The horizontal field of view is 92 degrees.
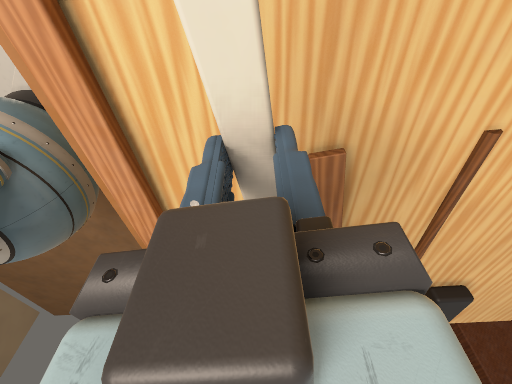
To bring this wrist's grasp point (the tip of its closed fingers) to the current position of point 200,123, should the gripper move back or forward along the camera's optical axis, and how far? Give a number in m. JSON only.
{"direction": "forward", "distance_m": 0.225}

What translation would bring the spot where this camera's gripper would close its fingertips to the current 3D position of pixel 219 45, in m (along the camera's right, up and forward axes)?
(-0.012, 0.032, -0.057)

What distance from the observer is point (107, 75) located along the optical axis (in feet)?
1.09

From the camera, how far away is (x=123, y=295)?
69 millimetres

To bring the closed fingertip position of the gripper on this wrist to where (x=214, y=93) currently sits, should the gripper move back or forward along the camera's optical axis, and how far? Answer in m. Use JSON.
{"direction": "back", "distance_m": 0.040}

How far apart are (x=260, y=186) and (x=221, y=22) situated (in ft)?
0.34

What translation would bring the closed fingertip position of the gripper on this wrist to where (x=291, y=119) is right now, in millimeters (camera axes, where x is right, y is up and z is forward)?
(57, 84, 223)

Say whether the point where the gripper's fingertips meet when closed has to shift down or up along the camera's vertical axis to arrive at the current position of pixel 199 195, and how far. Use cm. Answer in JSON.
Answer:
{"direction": "down", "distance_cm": 2.8}

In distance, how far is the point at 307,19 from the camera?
0.962 feet

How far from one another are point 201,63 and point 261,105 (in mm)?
33

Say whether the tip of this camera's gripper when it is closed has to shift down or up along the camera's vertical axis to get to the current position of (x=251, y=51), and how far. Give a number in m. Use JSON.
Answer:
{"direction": "up", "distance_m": 0.031}

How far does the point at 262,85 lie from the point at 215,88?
0.071ft

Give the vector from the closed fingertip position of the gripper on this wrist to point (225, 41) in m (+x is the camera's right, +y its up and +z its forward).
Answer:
(-0.010, 0.033, -0.058)

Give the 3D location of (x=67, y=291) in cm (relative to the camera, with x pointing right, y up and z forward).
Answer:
(-181.4, -95.7, 238.5)

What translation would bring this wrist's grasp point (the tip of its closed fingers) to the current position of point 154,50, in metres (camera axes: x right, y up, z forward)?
(-0.126, 0.152, 0.157)

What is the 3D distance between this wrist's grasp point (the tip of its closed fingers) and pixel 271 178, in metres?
0.03

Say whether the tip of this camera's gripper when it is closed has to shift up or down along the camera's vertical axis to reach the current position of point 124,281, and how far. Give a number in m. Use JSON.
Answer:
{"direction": "down", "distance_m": 0.053}

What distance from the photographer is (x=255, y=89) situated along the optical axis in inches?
4.53

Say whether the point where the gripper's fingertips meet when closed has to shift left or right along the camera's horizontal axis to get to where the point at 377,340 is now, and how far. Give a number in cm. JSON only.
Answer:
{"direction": "right", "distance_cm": 2.7}

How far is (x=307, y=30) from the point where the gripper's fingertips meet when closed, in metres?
0.23
